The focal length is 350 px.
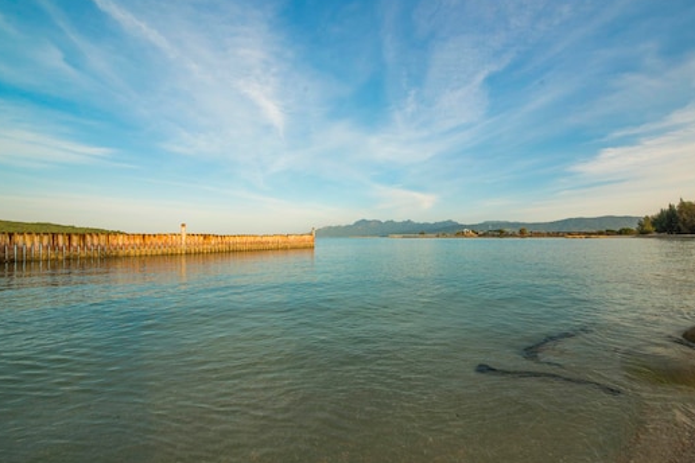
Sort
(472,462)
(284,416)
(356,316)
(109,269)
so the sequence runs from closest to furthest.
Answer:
(472,462) → (284,416) → (356,316) → (109,269)

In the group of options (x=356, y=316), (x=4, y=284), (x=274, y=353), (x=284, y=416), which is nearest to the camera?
(x=284, y=416)

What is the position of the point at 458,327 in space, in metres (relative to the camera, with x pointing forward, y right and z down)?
(11.80, 3.85, 3.35)

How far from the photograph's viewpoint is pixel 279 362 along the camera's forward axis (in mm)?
8660

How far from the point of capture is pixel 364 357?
29.5 ft

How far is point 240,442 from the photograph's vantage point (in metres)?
5.26

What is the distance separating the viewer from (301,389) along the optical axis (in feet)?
23.2

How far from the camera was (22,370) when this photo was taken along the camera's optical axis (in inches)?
326

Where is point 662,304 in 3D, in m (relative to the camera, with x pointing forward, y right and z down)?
(14.75, 13.91, 3.28)

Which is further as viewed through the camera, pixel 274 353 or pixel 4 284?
pixel 4 284

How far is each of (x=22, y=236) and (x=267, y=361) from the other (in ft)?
134

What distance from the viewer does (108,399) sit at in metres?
6.77

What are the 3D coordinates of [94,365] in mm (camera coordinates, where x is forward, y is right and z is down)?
(8596, -6066, 3252)

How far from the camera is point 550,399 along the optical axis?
642cm

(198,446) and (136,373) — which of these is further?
(136,373)

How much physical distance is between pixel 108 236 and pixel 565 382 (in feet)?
162

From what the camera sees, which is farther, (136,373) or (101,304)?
(101,304)

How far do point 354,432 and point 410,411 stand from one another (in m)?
1.19

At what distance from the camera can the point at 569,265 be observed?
33.6 m

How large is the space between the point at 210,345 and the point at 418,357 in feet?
19.3

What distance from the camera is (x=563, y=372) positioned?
772 cm

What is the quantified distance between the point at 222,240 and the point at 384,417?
191 feet

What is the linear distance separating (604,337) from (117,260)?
48033mm
